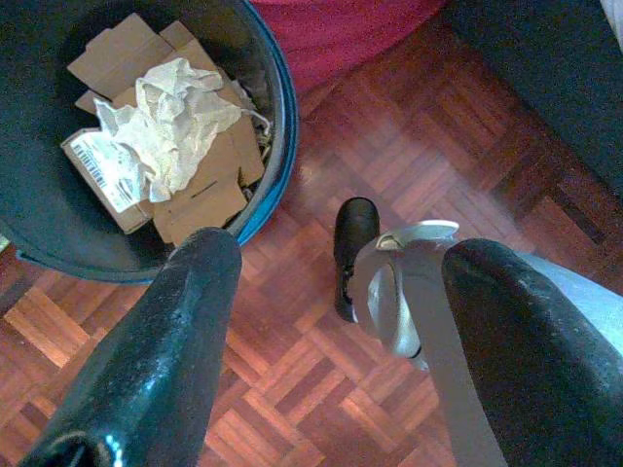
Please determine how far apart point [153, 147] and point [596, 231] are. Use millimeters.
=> That's roughly 682 mm.
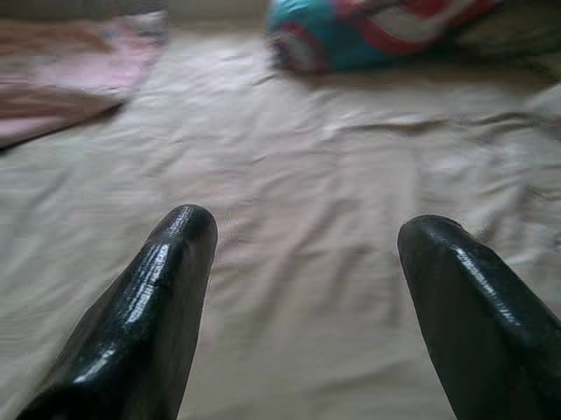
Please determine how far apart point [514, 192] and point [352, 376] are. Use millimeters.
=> That's roughly 368 mm.
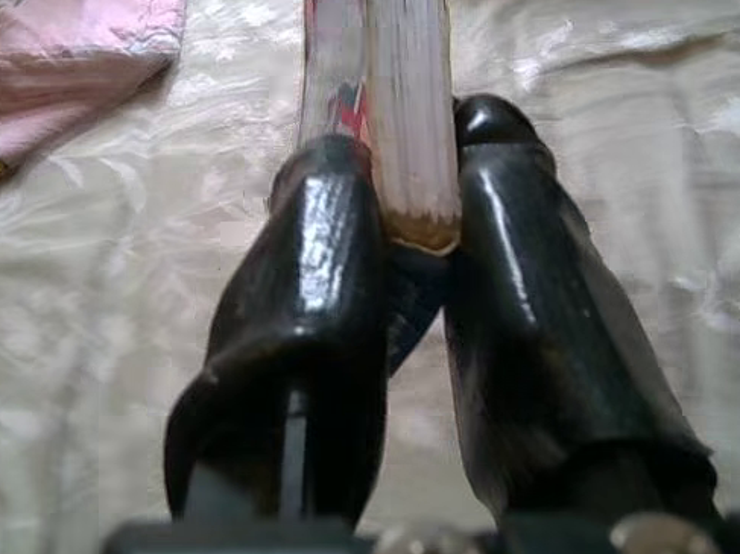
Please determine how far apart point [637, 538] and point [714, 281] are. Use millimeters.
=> That's roughly 467 mm.
